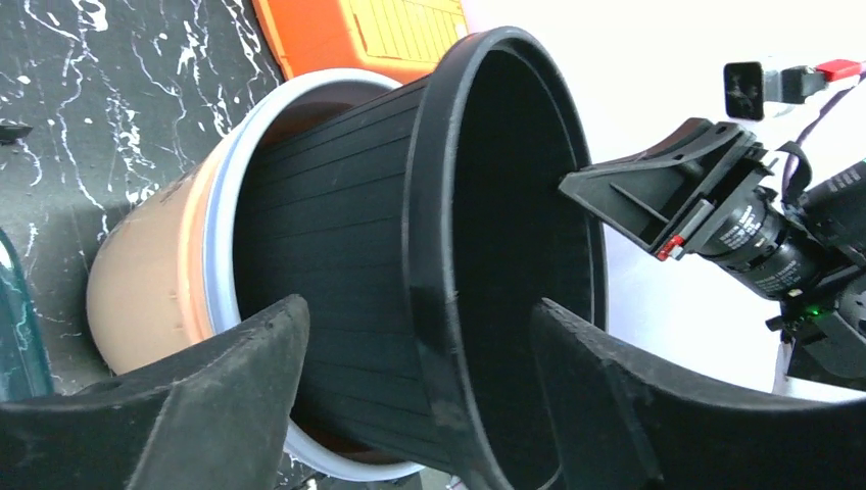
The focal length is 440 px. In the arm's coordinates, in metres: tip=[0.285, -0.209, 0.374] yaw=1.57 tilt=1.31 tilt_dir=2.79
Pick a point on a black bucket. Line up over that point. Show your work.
Black bucket: at (338, 255)
Going straight down, the gripper lands at: (418, 301)
Offset right in the picture ≈ 0.010 m, after correcting for the viewing angle (in raw pixels, the point is left of the landing spot)
Offset up in the picture ≈ 0.026 m
Picture right, in the arm's axes = (cos(yaw), sin(yaw)) = (cos(1.57), sin(1.57)) = (0.001, 1.000)
Picture up, in the arm's axes = (-sin(yaw), cos(yaw)) = (-1.000, 0.001)
Move = offset right * picture right + offset up * picture up = 0.010 * (0.001, 1.000) + 0.026 * (-1.000, 0.001) = (-0.026, 0.010) m
New position = tip + move = (0.285, -0.209) + (-0.026, 0.010) = (0.259, -0.199) m
Distance to move = sqrt((-0.026)^2 + 0.010^2) = 0.028 m
Already lined up (within 0.02 m)? 0.028 >= 0.02, so no
